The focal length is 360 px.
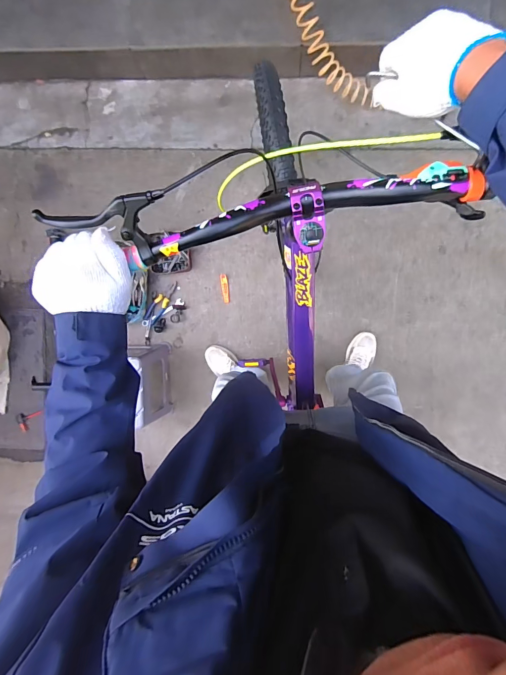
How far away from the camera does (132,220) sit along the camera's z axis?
419 mm

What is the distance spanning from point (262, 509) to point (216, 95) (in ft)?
4.870

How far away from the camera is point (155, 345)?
142.5 centimetres

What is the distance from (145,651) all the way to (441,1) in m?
1.677

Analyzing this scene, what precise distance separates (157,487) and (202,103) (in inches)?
56.18

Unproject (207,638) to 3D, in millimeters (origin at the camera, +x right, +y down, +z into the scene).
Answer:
(-27, 178, 214)

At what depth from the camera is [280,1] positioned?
1.205m

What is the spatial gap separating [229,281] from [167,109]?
68.4 cm

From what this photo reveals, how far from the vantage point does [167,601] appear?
0.234 meters

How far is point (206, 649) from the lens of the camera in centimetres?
20.9

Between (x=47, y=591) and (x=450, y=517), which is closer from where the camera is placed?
(x=450, y=517)

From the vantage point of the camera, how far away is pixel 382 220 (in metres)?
1.342

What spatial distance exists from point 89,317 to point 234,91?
4.211ft

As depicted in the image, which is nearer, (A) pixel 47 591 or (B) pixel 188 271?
(A) pixel 47 591

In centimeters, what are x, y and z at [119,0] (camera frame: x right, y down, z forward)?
(-43.0, -108.2, 116.1)

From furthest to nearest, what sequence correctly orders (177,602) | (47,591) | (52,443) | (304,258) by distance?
(304,258) → (52,443) → (47,591) → (177,602)

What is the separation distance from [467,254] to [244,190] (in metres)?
0.864

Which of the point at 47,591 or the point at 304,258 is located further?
the point at 304,258

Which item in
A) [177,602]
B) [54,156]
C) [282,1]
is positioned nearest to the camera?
[177,602]

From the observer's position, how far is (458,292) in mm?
1336

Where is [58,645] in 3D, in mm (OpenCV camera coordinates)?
(-121, 192, 225)

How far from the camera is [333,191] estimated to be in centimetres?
44.9

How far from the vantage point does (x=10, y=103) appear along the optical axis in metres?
1.358
